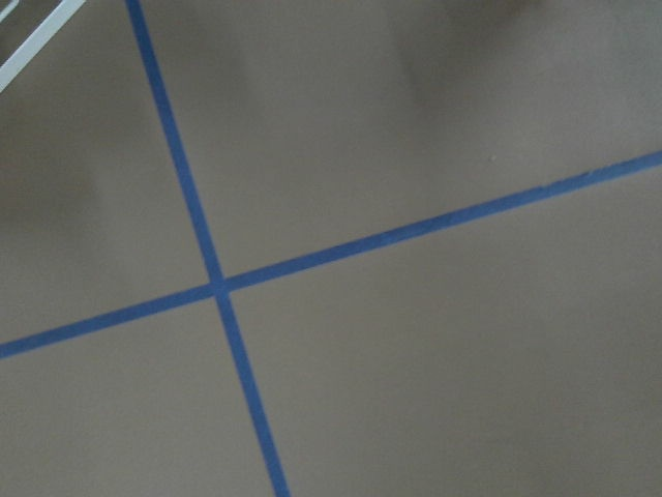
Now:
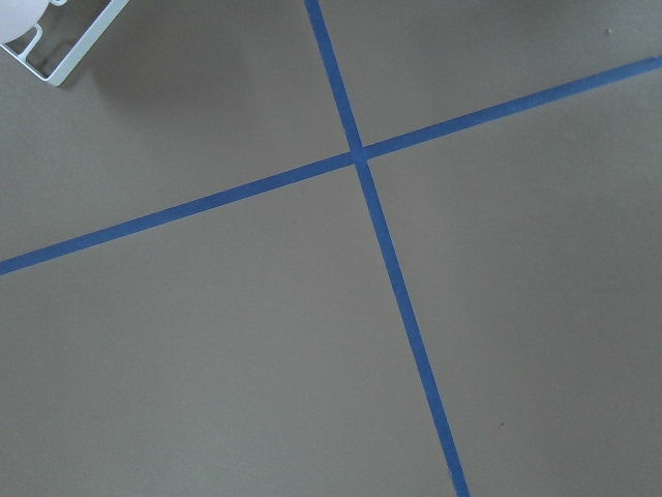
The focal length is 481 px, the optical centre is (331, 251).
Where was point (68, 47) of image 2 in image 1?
out of view
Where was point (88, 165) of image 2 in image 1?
out of view
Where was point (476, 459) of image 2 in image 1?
out of view
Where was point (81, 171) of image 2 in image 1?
out of view
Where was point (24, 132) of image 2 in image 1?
out of view
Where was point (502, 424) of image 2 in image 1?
out of view
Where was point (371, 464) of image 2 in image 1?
out of view
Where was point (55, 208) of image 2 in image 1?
out of view
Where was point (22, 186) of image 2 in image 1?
out of view
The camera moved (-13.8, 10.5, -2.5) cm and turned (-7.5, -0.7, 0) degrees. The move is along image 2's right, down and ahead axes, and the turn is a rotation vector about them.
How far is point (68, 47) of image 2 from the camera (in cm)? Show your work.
Match in image 1: out of view, so can't triangulate
Estimated depth ~ 36.1 cm
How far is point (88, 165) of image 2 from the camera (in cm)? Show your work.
Match in image 1: out of view, so can't triangulate
Estimated depth ~ 36.6 cm
